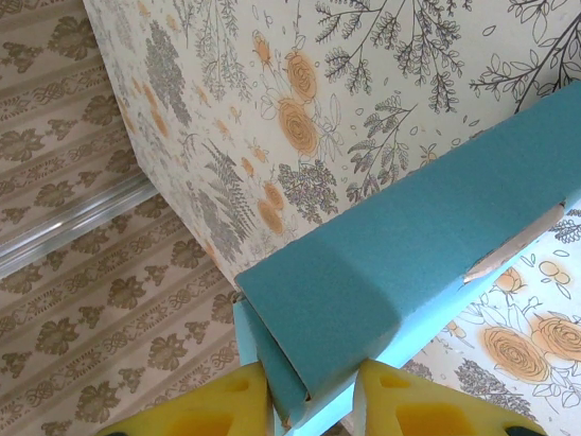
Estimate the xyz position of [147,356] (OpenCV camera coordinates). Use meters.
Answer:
(-0.257, 0.251, 0.753)

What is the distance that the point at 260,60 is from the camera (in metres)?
0.28

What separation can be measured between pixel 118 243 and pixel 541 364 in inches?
31.33

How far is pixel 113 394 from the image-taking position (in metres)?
0.72

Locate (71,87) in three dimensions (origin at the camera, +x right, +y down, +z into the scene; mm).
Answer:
(-328, -195, 636)

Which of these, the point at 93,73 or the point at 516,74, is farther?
the point at 93,73

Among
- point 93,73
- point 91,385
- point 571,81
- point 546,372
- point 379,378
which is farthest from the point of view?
point 91,385

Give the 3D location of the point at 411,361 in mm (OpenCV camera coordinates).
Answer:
(101, 119, 335)

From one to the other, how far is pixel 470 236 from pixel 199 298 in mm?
765

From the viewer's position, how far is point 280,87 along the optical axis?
10.87 inches

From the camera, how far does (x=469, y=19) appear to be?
5.89 inches

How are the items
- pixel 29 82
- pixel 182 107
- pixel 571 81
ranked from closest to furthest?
pixel 571 81, pixel 182 107, pixel 29 82

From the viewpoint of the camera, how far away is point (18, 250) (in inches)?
31.13

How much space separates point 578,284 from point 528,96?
0.09 metres

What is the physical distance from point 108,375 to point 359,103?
70.7 centimetres

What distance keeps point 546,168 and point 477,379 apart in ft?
0.69

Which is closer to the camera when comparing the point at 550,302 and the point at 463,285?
the point at 463,285

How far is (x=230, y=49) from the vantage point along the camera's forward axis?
0.30 meters

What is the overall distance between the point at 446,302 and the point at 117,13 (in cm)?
48.5

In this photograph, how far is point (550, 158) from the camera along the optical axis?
0.364 feet

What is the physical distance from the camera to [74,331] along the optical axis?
75.8 centimetres

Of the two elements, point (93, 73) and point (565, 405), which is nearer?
point (565, 405)

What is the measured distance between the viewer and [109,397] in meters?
0.71
